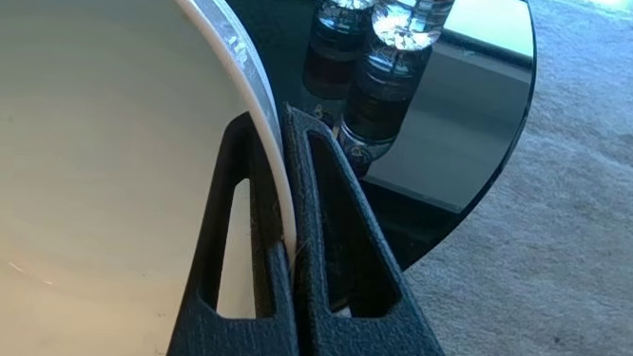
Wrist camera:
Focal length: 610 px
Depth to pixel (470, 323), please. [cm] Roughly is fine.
93 centimetres
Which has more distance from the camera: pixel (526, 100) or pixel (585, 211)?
pixel (585, 211)
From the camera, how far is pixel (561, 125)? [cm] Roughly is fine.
123 centimetres
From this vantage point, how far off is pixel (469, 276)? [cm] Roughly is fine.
99 centimetres
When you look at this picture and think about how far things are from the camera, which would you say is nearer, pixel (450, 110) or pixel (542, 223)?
pixel (450, 110)
